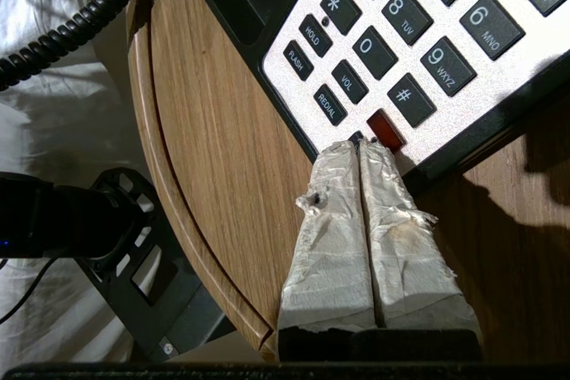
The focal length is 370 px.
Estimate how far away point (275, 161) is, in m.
0.21
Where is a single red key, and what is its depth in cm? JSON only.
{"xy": [385, 130], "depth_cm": 12.5}
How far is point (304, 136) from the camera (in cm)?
15.3
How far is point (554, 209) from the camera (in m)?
0.13
